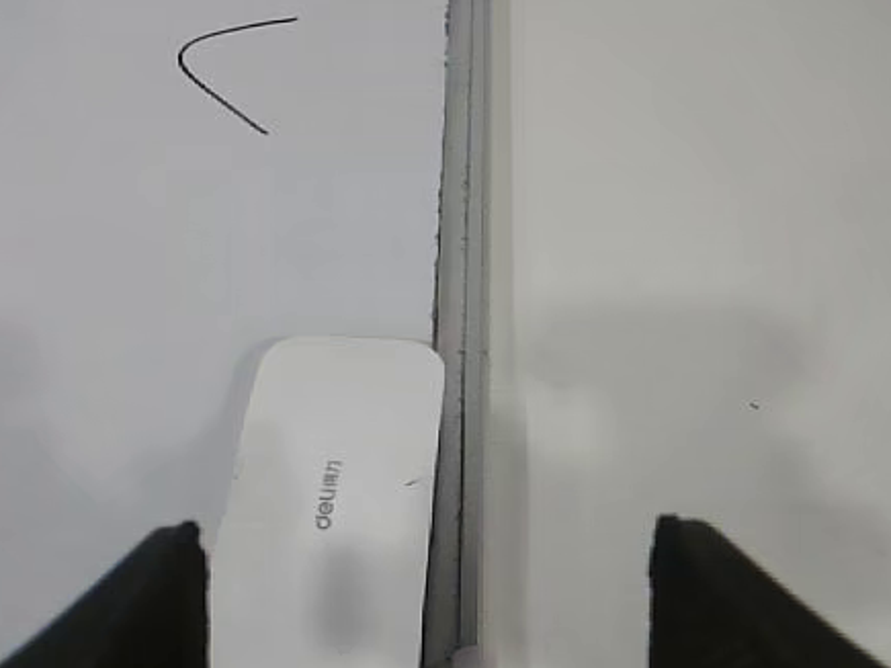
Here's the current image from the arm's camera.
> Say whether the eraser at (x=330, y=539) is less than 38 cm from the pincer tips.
yep
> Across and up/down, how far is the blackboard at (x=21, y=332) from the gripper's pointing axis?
It's 14.5 cm left and 6.8 cm down in the gripper's frame.
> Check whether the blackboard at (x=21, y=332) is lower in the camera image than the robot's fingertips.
Nope.
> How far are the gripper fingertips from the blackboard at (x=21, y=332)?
30.0 cm, roughly.
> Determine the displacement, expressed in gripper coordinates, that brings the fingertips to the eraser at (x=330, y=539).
The fingertips will meet the eraser at (x=330, y=539) after a gripper-frame move of 2.4 cm left, 9.0 cm down and 14.6 cm forward.
